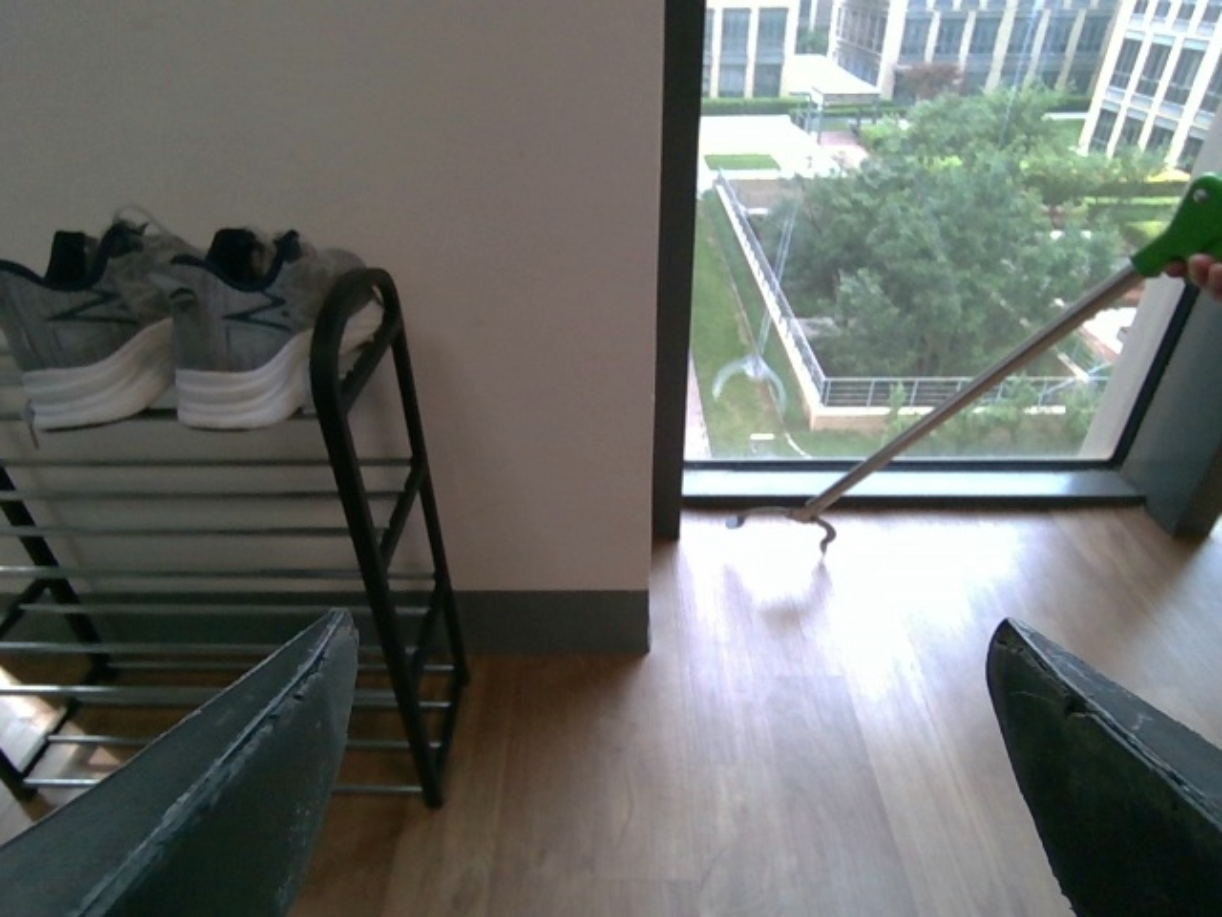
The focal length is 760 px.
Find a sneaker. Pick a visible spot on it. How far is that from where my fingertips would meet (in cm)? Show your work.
Where the fingertips would meet: pixel (671, 638), depth: about 10.0 cm
Sneaker: pixel (249, 300), depth: about 50.7 cm
Ahead = object depth - fingertip depth = 50.7 - 10.0 = 40.7 cm
Right of the fingertips: about -25.1 cm
Down from the fingertips: about -13.4 cm
Straight-line distance = sqrt(ahead^2 + right^2 + down^2) = sqrt(40.7^2 + (-25.1)^2 + (-13.4)^2) = 49.7 cm
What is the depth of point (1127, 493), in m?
1.257
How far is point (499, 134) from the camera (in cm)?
62.2
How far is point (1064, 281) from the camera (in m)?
1.092
